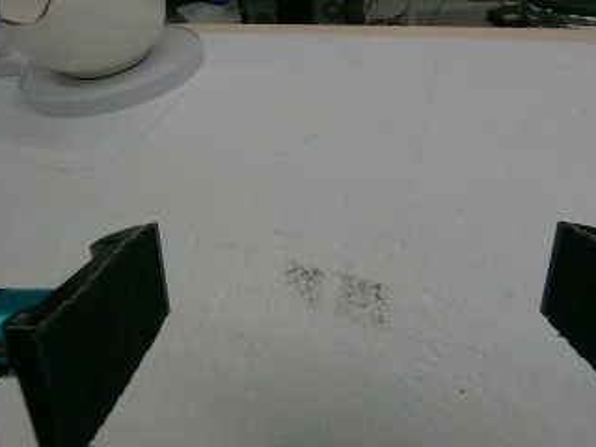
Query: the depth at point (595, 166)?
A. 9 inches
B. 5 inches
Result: A. 9 inches
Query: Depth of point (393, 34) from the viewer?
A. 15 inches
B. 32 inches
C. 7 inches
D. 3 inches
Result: A. 15 inches
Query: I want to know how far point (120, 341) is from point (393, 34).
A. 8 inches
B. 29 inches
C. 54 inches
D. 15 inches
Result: D. 15 inches
